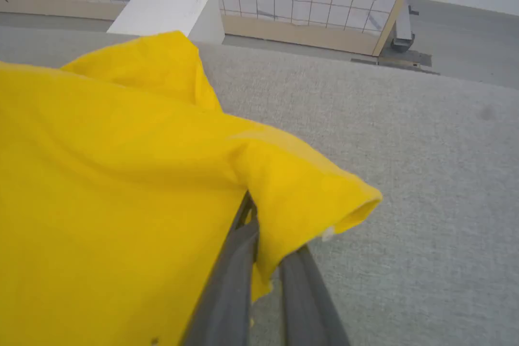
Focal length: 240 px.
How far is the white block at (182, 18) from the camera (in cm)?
62.7
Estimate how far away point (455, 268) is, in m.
0.137
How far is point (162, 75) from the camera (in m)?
0.207
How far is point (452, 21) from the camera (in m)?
0.667
